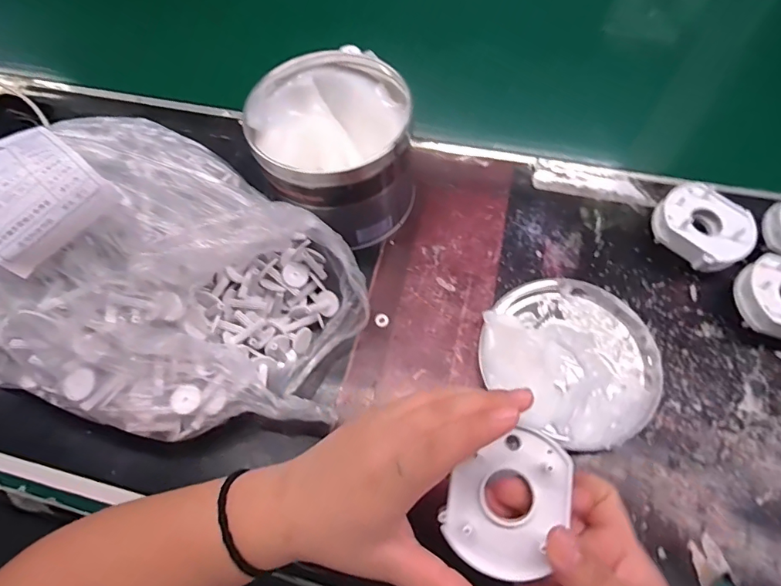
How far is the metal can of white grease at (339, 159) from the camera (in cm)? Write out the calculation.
Endpoints: (354, 45), (354, 250)
True span ~ 17.2 cm
Apparent span = 250 - 45 = 205 px
Focal length ~ 460 px
Depth = focal length * true span / apparent span = 460 * 17.2 / 205 = 38.6 cm
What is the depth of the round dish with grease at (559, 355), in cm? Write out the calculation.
Endpoints: (478, 367), (662, 367)
True span ~ 13.7 cm
Apparent span = 662 - 478 = 184 px
Depth = focal length * true span / apparent span = 460 * 13.7 / 184 = 34.2 cm
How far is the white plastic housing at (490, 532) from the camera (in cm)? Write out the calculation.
Endpoints: (516, 427), (515, 583)
True span ~ 7.9 cm
Apparent span = sqrt((516 - 515)**2 + (583 - 427)**2) = 156 px
Depth = focal length * true span / apparent span = 460 * 7.9 / 156 = 23.3 cm
